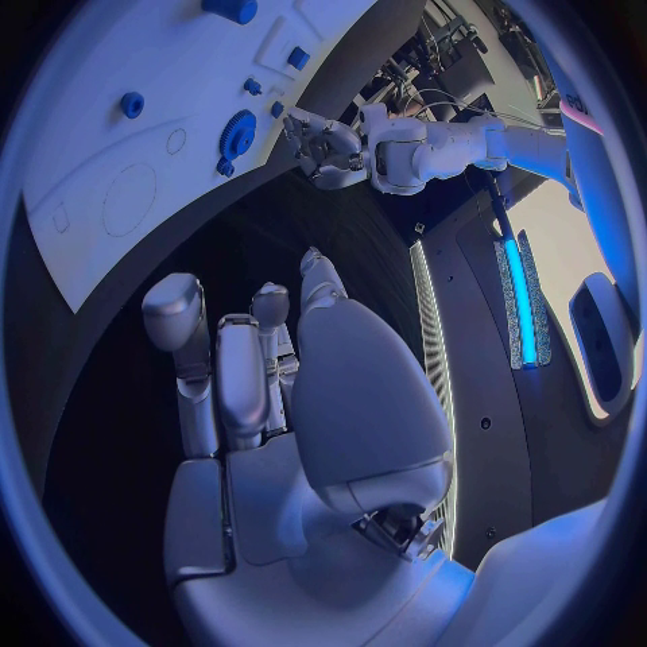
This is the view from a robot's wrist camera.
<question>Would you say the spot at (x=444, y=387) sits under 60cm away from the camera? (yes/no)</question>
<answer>No.</answer>
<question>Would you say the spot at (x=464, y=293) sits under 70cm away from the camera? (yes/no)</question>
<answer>No.</answer>
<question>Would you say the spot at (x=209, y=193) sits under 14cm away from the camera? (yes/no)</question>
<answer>No.</answer>
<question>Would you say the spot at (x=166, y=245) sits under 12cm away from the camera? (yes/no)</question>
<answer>No.</answer>
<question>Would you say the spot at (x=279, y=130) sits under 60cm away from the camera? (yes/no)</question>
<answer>Yes.</answer>
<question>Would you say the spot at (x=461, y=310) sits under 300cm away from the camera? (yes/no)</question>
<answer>Yes.</answer>
